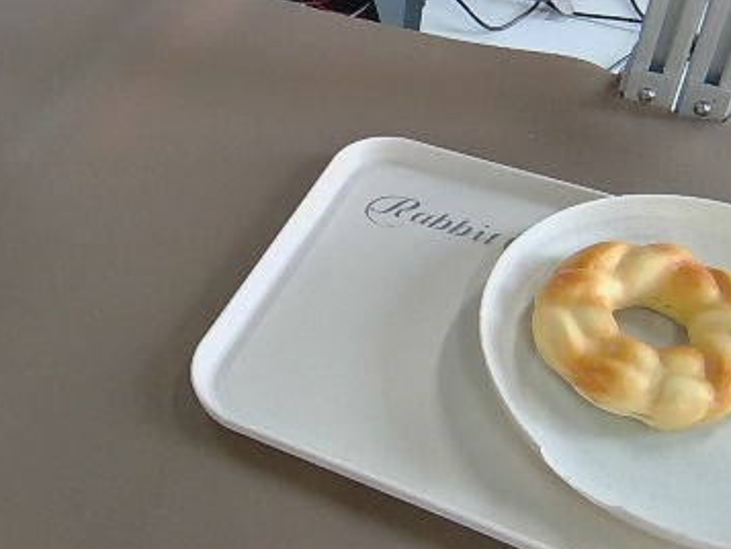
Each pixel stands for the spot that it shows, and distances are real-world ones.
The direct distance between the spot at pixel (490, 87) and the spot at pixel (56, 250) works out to 297 mm.
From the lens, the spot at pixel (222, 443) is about 424 mm away.
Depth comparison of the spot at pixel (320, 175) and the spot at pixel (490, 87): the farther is the spot at pixel (490, 87).
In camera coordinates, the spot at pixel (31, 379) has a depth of 442 mm.
